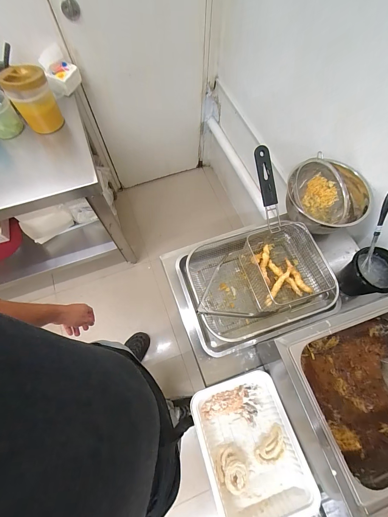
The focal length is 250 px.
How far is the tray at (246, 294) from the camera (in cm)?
68.9
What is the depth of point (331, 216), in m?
0.661
